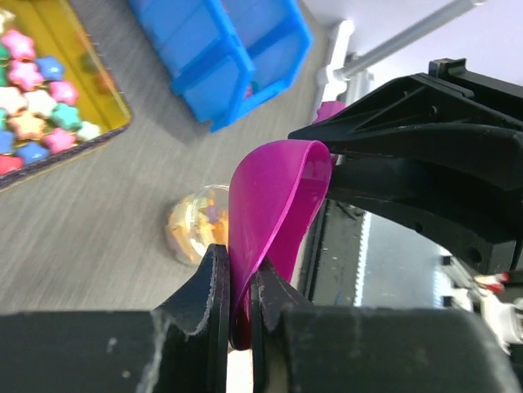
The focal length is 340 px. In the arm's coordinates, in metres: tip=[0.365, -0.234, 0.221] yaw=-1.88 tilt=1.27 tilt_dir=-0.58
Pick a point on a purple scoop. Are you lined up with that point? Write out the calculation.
Purple scoop: pixel (278, 187)
Spot straight below the gripper: (85, 282)
Error right in the picture: about -0.008 m (measured parallel to the ground, though from here the point appears right of the landing spot)
Error up in the picture: about 0.018 m
Picture right, in the arm's axes = (cos(yaw), sin(yaw)) = (cos(-1.88), sin(-1.88)) = (-0.304, -0.953)
Picture up, in the arm's axes = (-sin(yaw), cos(yaw)) = (0.953, -0.304)
Move = error right * picture right + error up * picture up = -0.008 * (-0.304, -0.953) + 0.018 * (0.953, -0.304) = (0.020, 0.002) m
New position = tip + move = (0.365, -0.234) + (0.020, 0.002) = (0.385, -0.232) m
Distance to move = sqrt(0.020^2 + 0.002^2) = 0.02010 m
Lined up (within 0.02 m)? 0.02010 >= 0.02, so no
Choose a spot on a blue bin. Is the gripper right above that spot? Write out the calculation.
Blue bin: pixel (232, 54)
Spot straight below the gripper: (85, 282)
Error right in the picture: about 0.073 m
Error up in the picture: about 0.212 m
Picture right, in the arm's axes = (cos(yaw), sin(yaw)) = (cos(-1.88), sin(-1.88)) = (-0.304, -0.953)
Picture up, in the arm's axes = (-sin(yaw), cos(yaw)) = (0.953, -0.304)
Move = error right * picture right + error up * picture up = 0.073 * (-0.304, -0.953) + 0.212 * (0.953, -0.304) = (0.180, -0.134) m
New position = tip + move = (0.365, -0.234) + (0.180, -0.134) = (0.545, -0.368) m
Distance to move = sqrt(0.180^2 + (-0.134)^2) = 0.224 m
Lined up (within 0.02 m)? 0.224 >= 0.02, so no
